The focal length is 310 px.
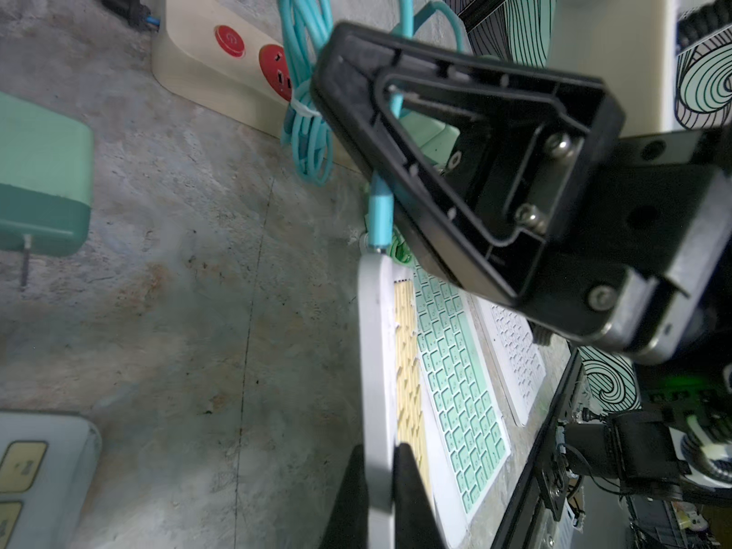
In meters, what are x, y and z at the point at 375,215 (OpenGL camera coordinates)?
(0.003, 0.016, -0.089)

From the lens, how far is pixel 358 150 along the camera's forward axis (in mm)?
88

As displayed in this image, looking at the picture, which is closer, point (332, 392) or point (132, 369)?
point (132, 369)

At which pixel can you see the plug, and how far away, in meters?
(379, 214), 0.089 meters

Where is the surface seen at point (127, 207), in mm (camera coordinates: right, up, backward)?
(-113, 30, -153)

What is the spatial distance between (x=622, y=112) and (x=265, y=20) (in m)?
0.265

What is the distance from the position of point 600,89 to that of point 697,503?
45.4 cm

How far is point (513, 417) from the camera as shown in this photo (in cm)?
37.0

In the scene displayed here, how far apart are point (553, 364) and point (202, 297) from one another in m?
0.559

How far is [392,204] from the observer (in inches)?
3.56

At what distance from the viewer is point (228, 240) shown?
182mm

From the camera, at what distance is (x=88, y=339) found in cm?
13.1

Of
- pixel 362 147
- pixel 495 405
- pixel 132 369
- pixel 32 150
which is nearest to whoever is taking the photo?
pixel 362 147

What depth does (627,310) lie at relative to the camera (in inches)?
2.90

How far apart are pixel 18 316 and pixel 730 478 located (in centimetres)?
34.0

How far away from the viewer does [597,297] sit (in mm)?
77

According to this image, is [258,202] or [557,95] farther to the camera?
[258,202]

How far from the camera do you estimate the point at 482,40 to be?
704 millimetres
